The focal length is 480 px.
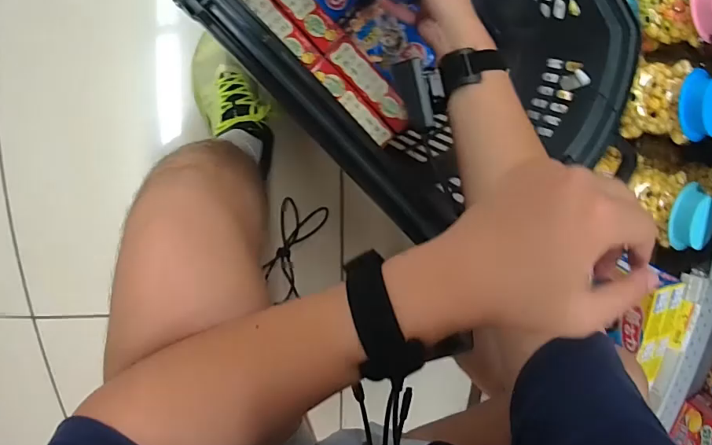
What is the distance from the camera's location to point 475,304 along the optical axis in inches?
9.09

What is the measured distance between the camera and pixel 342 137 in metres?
0.407

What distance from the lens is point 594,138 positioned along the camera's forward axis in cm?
50.4

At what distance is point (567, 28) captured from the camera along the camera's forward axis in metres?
0.537

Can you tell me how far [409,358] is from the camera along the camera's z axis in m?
0.245

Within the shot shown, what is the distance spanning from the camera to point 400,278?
0.246 meters

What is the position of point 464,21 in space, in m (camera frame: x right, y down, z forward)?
(0.103, -0.181, 0.408)

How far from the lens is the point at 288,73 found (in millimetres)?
377

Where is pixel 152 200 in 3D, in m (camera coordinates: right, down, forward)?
(-0.143, -0.013, 0.319)

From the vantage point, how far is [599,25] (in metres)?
0.486

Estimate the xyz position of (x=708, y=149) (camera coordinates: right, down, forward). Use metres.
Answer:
(0.613, -0.102, 0.665)

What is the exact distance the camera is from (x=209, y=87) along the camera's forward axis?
2.229 feet
